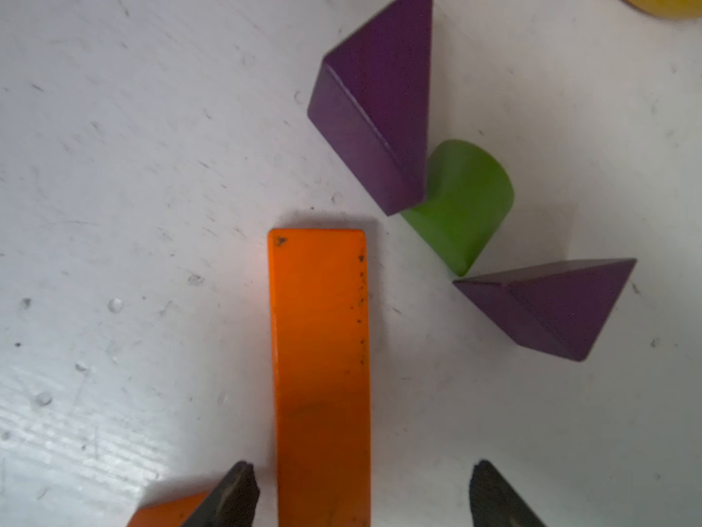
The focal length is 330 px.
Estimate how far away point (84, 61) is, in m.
0.089
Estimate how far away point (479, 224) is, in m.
0.109
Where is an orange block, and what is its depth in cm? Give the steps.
Position in the image: (321, 356)
Endpoints: (274, 389), (370, 386)
Span in pixels = √((370 - 274)² + (389 - 386)²) = 96 px
Real span ≈ 2.9 cm
Depth = focal length × real span / span in pixels = 330 × 2.9 / 96 = 10.0 cm
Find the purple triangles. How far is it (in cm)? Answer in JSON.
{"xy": [553, 305], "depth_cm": 10.6}
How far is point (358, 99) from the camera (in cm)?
8.2
